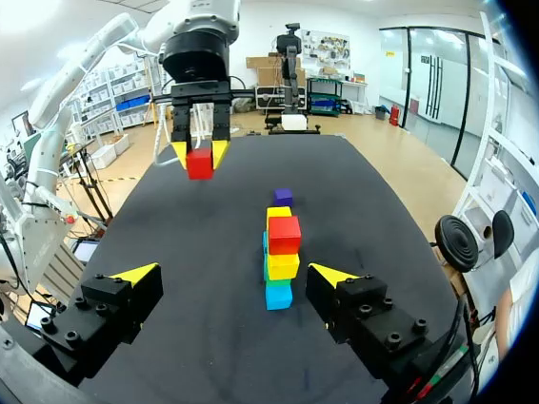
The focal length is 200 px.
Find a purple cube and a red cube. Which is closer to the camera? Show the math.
Purple cube: pixel (283, 196), depth ≈ 37.8 cm
Red cube: pixel (285, 231), depth ≈ 19.2 cm
Comparison: 19.2 < 37.8
Answer: red cube
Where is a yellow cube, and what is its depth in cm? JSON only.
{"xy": [283, 265], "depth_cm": 19.5}
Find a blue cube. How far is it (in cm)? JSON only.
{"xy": [278, 296], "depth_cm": 22.0}
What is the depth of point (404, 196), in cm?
147.1
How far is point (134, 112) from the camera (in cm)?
397.0
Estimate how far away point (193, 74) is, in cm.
19.9
